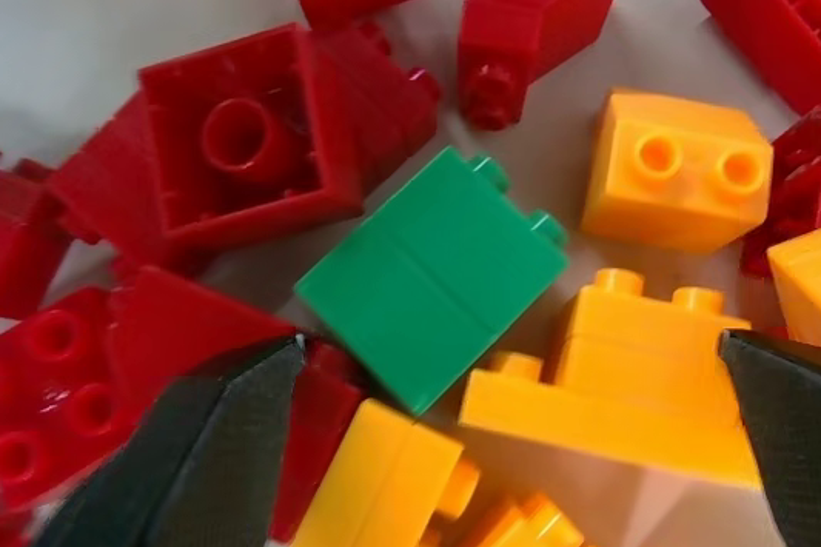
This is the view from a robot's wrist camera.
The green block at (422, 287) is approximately 4 cm in width.
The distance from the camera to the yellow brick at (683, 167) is 11 cm.
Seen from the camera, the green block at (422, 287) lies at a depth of 11 cm.
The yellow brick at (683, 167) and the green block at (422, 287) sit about 5 cm from each other.
